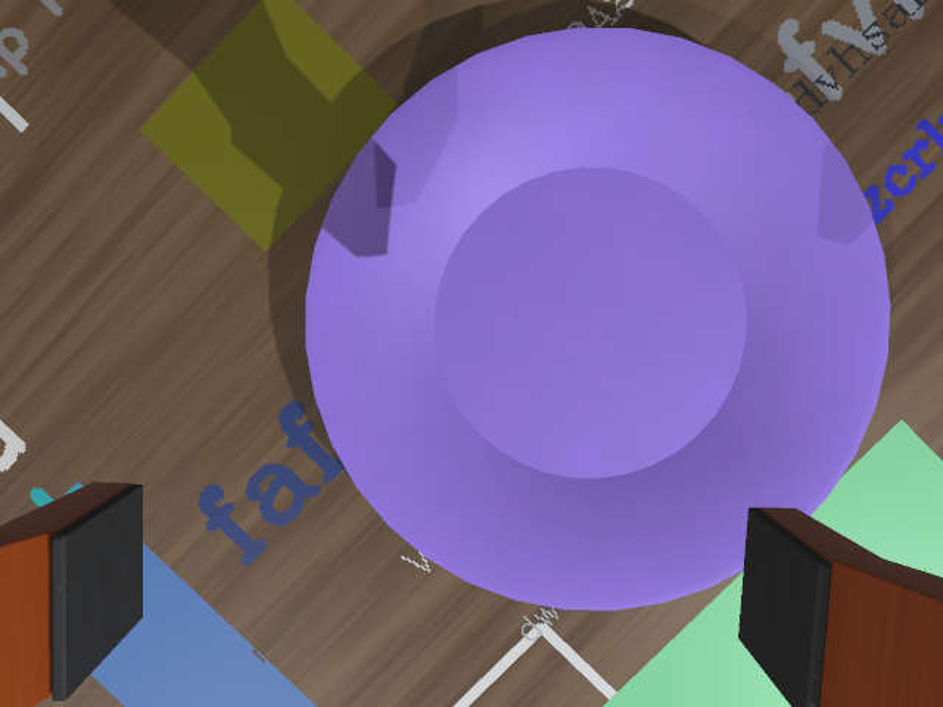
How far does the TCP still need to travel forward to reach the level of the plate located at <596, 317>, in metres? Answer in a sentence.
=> Depth-wise, along the approach, the plate located at <596, 317> lies in front of the fingers by 0.104 m.
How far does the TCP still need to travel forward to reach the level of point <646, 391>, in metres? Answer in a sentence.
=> Depth-wise, along the approach, point <646, 391> lies in front of the fingers by 0.103 m.
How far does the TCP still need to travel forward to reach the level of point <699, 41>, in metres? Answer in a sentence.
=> Depth-wise, along the approach, point <699, 41> lies in front of the fingers by 0.109 m.
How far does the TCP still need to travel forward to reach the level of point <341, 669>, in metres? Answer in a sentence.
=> Depth-wise, along the approach, point <341, 669> lies in front of the fingers by 0.108 m.
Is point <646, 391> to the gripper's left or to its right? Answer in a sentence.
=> To bring the tool in line with point <646, 391>, nudge it right.
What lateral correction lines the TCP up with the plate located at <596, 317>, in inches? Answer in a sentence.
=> Relative to the jaws, the side-to-side position of the plate located at <596, 317> is 1.7 in to the right.
